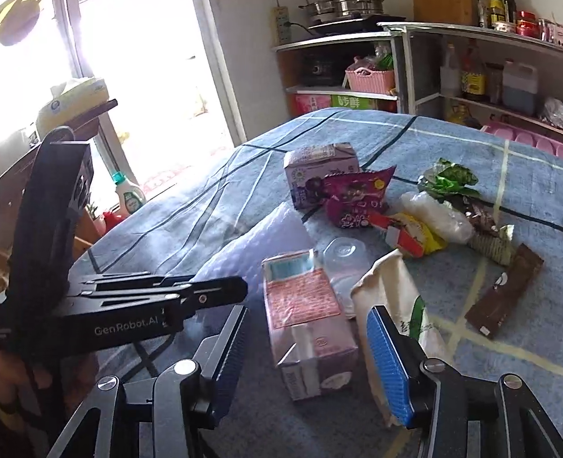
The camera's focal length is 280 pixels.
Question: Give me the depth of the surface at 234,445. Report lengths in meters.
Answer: About 0.120 m.

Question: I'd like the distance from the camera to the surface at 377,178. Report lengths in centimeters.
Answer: About 21.8 cm.

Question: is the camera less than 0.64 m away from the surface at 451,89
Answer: No.

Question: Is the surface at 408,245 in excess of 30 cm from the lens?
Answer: No.

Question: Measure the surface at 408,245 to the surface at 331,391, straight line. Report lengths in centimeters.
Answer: About 11.5 cm.

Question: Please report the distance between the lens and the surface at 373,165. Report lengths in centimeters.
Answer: About 33.1 cm.

